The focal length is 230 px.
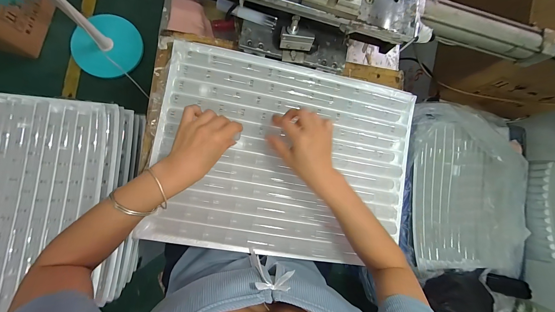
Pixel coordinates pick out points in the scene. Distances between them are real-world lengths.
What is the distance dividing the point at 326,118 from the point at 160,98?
11.05 inches

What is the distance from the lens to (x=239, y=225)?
40.0 cm

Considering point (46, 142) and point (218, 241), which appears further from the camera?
point (46, 142)

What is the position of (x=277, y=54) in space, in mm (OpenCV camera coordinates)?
(1, -184, 427)

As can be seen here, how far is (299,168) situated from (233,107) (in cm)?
16.6

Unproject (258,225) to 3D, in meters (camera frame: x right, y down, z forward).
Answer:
(-0.033, 0.121, 0.405)

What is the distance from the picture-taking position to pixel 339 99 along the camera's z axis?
0.440m

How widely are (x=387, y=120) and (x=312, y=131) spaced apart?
20.2cm

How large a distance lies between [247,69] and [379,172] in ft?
1.021

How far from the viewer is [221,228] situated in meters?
0.395

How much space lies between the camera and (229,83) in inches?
16.25

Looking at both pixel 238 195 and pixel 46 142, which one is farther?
pixel 46 142

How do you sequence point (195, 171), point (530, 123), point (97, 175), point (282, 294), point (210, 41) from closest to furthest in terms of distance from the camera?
point (282, 294)
point (195, 171)
point (210, 41)
point (97, 175)
point (530, 123)

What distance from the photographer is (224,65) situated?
41.4 cm

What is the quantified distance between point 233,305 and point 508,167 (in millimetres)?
876

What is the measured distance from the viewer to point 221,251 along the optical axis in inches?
16.29

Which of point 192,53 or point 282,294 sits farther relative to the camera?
point 192,53

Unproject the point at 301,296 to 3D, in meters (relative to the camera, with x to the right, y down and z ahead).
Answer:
(0.023, 0.136, 0.227)

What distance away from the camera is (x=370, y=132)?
1.468 feet

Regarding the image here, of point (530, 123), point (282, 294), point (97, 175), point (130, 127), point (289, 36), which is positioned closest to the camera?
point (282, 294)

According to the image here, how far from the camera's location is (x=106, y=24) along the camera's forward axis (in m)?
1.047

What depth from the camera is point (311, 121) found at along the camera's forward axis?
1.144ft

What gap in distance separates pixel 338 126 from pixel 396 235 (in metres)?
0.229
